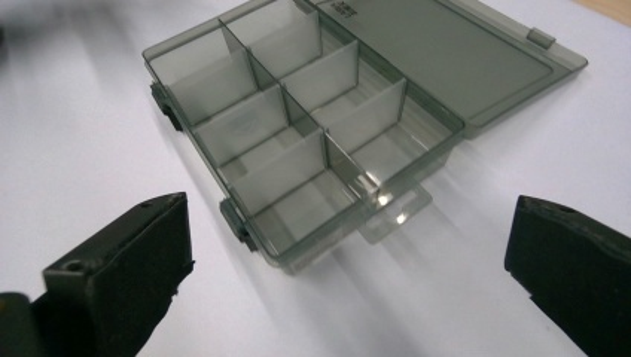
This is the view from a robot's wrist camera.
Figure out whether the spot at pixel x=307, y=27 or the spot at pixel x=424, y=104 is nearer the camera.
The spot at pixel x=424, y=104.

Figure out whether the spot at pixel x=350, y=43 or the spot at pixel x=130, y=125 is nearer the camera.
The spot at pixel x=350, y=43.

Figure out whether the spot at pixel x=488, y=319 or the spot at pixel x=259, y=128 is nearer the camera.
The spot at pixel x=488, y=319.

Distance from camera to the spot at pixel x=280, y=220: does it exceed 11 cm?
Yes.

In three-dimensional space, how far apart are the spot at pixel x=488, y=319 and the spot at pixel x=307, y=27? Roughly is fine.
23 cm.

